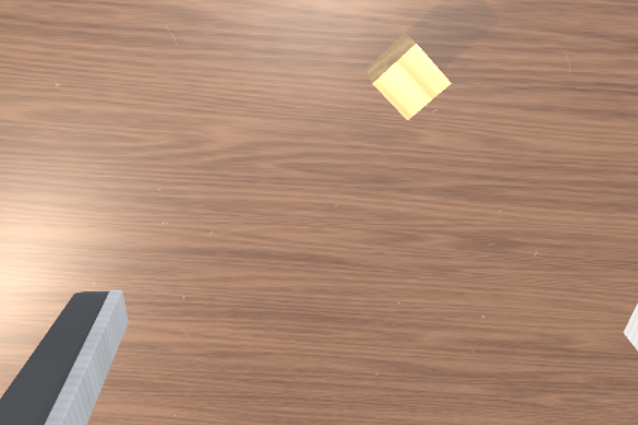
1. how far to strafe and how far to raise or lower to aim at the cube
2.5 centimetres right and 1.5 centimetres up, then it's aligned.
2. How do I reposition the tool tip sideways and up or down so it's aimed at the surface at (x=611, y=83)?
The move is 11.1 centimetres right and 0.7 centimetres up.
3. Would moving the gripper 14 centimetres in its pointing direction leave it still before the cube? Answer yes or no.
No
